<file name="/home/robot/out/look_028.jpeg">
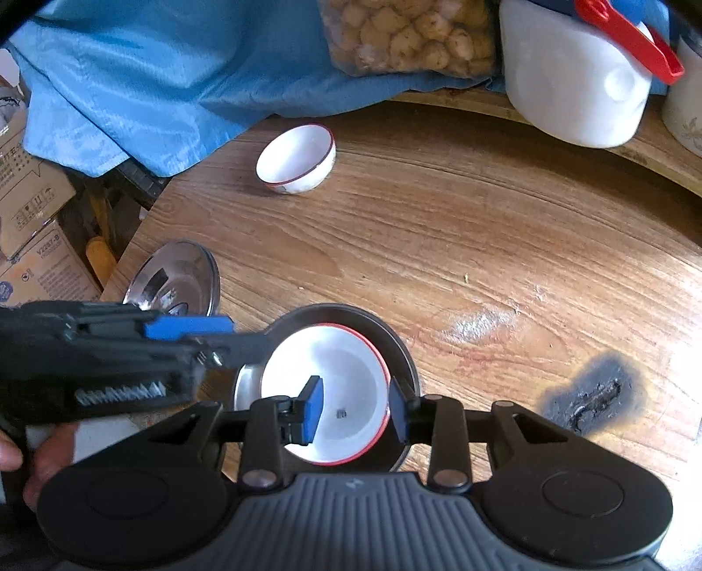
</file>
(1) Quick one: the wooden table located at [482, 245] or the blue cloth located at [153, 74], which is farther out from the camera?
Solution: the blue cloth
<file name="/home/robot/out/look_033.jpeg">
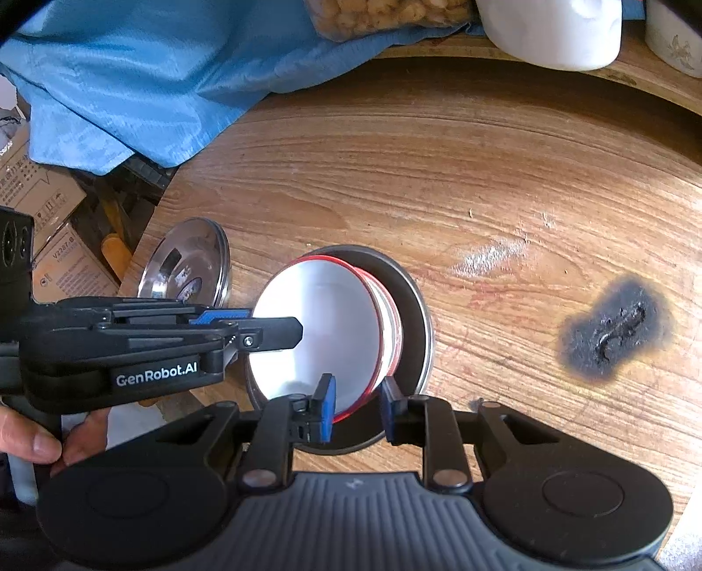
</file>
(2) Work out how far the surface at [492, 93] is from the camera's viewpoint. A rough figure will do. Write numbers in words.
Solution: twenty-four centimetres
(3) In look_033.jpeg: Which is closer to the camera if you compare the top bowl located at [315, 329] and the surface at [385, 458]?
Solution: the top bowl located at [315, 329]
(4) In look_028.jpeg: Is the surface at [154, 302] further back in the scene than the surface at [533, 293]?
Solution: yes
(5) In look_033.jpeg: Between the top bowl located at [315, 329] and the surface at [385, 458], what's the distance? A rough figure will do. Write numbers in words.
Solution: ten centimetres
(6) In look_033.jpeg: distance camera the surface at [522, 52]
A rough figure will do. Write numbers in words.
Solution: fifteen centimetres
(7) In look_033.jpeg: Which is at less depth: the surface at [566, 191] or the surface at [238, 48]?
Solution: the surface at [566, 191]
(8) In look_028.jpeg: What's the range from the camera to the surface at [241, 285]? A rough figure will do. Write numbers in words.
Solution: thirty centimetres
